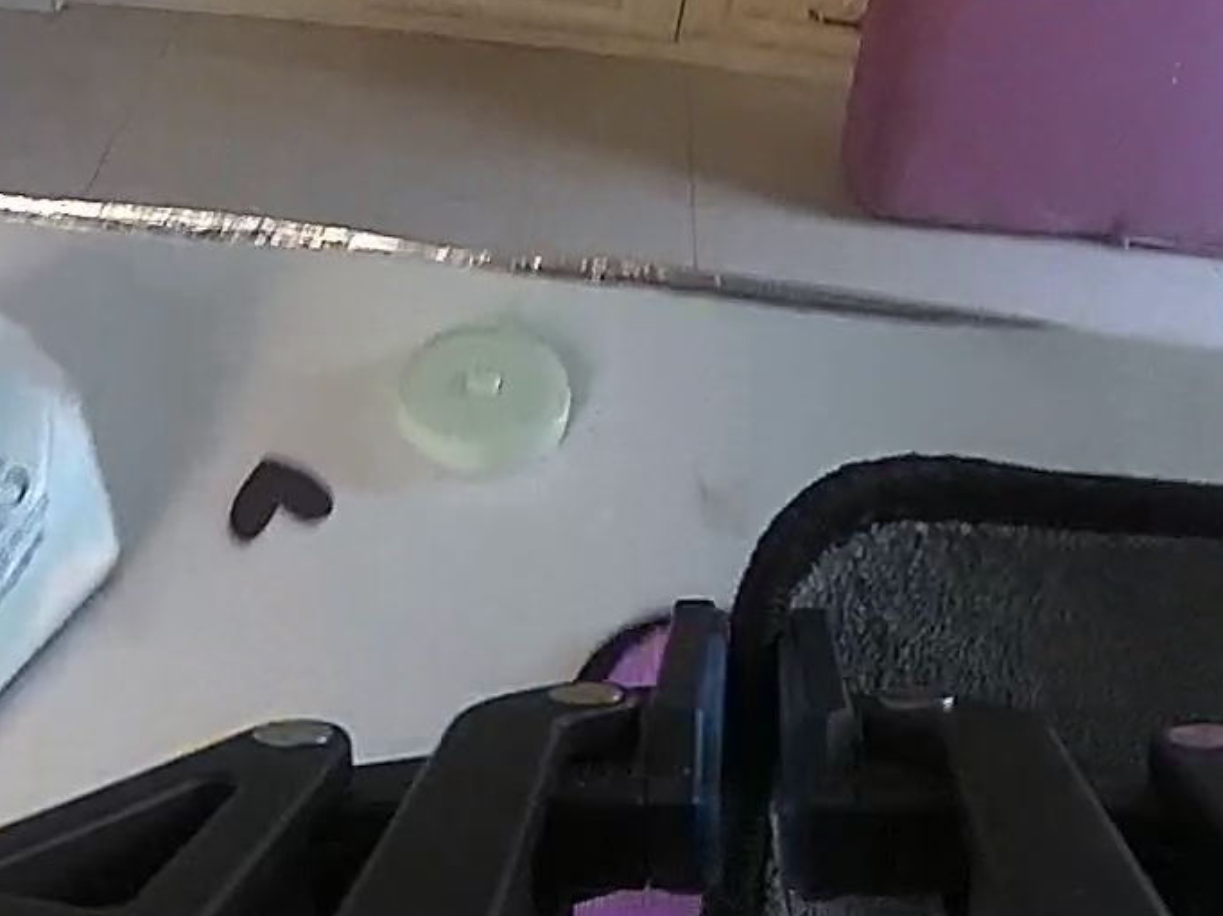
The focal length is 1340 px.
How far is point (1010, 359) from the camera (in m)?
0.448
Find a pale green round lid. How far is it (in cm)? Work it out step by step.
Position in the image: (483, 395)
Edge pixels: (398, 414), (570, 385)
Size in the image = sqrt((570 - 398)^2 + (414 - 385)^2) = 174 px
Real size ≈ 5.0 cm
Distance from the camera = focal length * real size / size in the image = 1340 * 5.0 / 174 = 38.5 cm
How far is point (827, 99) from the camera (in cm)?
202.6
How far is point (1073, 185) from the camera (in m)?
1.822
